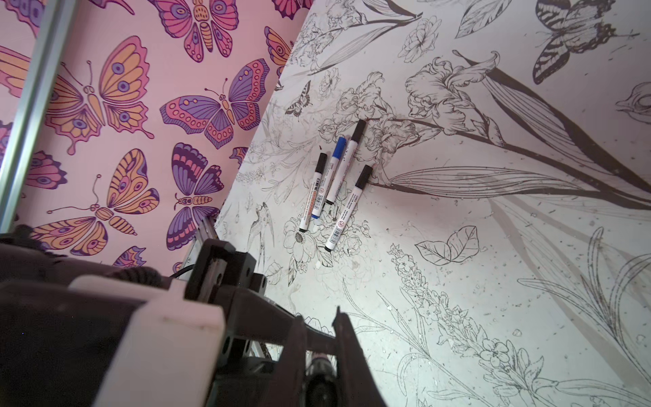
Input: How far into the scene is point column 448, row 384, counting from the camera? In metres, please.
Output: Point column 448, row 384 sits about 0.229 metres away.
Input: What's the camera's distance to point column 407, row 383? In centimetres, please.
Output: Looks like 25.3 centimetres.
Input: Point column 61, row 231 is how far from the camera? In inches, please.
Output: Around 21.4 inches.
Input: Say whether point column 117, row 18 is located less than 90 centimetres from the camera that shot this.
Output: Yes.
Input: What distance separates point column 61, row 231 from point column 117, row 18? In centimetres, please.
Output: 46.8 centimetres
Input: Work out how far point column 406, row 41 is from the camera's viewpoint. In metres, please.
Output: Around 0.355 metres.
